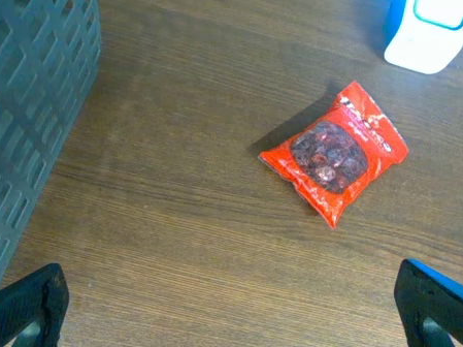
Q: tool tip to the red bag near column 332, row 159, distance please
In inches, please. Round it.
A: 12
